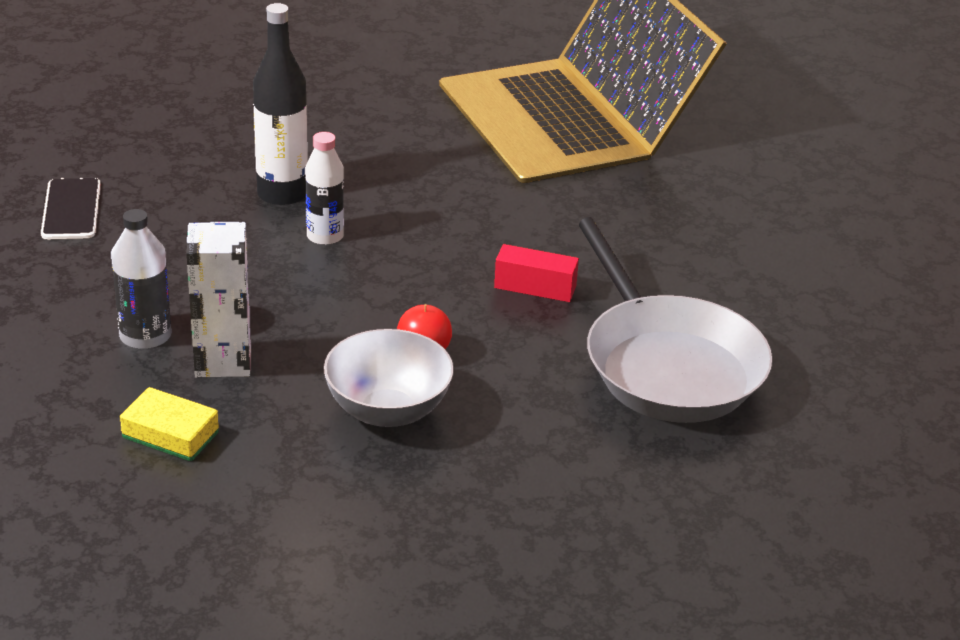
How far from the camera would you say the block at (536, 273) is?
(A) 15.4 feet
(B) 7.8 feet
(B)
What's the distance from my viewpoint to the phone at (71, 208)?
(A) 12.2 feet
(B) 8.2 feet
(B)
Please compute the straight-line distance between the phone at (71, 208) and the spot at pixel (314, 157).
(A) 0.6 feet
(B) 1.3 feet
(B)
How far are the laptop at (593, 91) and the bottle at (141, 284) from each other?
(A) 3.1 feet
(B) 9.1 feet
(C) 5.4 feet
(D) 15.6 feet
(A)
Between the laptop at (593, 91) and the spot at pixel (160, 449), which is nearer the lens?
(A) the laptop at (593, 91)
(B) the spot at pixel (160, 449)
(B)
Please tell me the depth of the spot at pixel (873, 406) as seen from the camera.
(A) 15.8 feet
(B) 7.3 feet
(B)
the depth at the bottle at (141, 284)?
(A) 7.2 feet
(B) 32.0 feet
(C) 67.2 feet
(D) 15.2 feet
(A)
